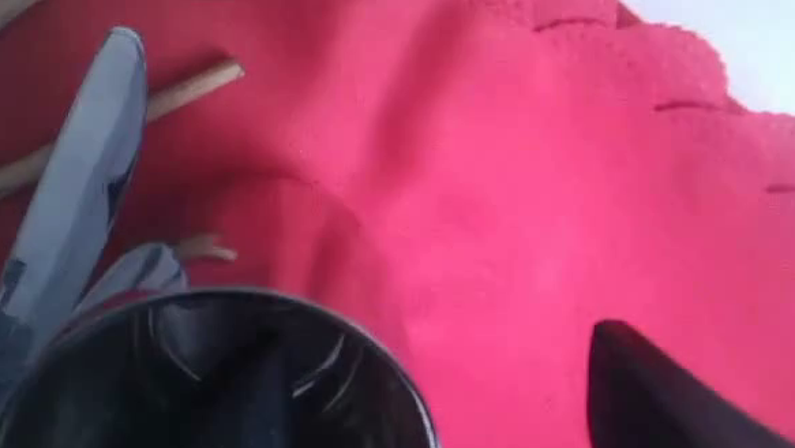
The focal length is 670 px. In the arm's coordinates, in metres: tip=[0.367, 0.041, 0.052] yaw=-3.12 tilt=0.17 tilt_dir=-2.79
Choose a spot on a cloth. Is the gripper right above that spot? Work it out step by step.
Cloth: at (456, 153)
Spot straight below the gripper: (394, 248)
Offset right in the image ~ 0.016 m
Offset up in the image ~ 0.026 m
Image right, in the arm's axes = (cos(yaw), sin(yaw)) = (cos(-3.12), sin(-3.12)) = (-1.000, -0.022)
Image up, in the arm's axes = (-sin(yaw), cos(yaw)) = (0.022, -1.000)
Move = offset right * image right + offset up * image up = 0.016 * (-1.000, -0.022) + 0.026 * (0.022, -1.000) = (-0.015, -0.026) m
Target = tip + move = (0.367, 0.041) + (-0.015, -0.026) = (0.352, 0.015) m
Distance to move = sqrt((-0.015)**2 + (-0.026)**2) = 0.030 m
Lined up (within 0.02 m)? 0.030 >= 0.02, so no
